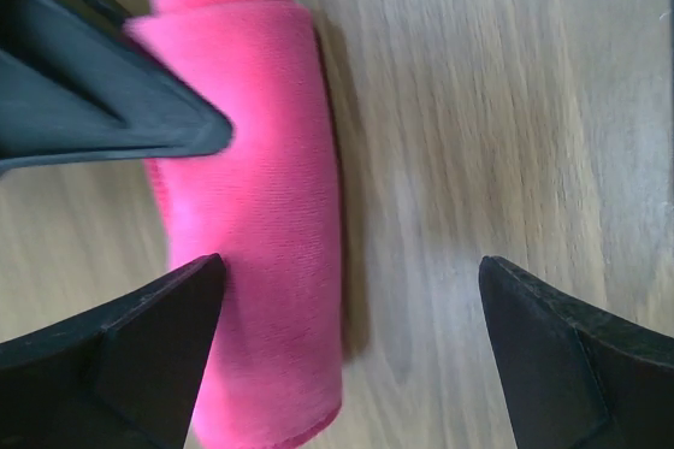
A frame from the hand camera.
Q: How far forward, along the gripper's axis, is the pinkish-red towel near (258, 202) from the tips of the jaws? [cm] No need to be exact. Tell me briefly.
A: 2 cm from the fingertips.
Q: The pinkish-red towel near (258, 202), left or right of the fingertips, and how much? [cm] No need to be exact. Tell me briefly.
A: For the pinkish-red towel near (258, 202): 3 cm left.
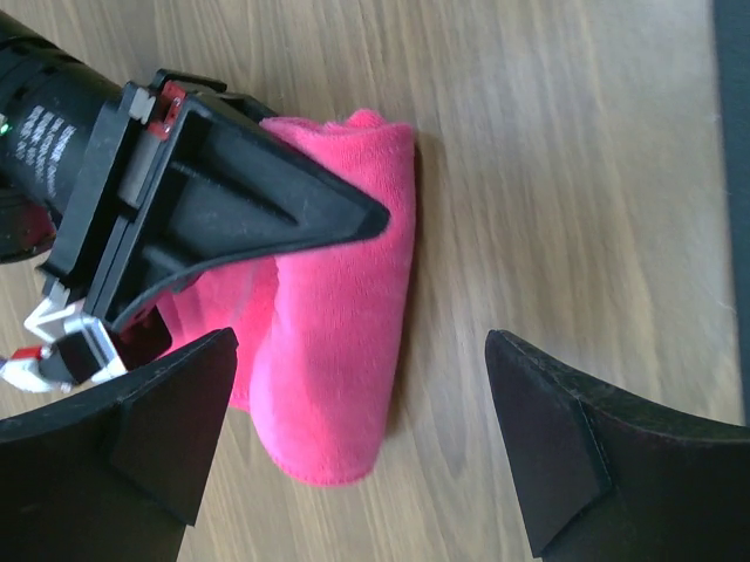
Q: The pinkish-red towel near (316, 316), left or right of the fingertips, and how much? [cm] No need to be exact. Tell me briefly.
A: For the pinkish-red towel near (316, 316): 2 cm left.
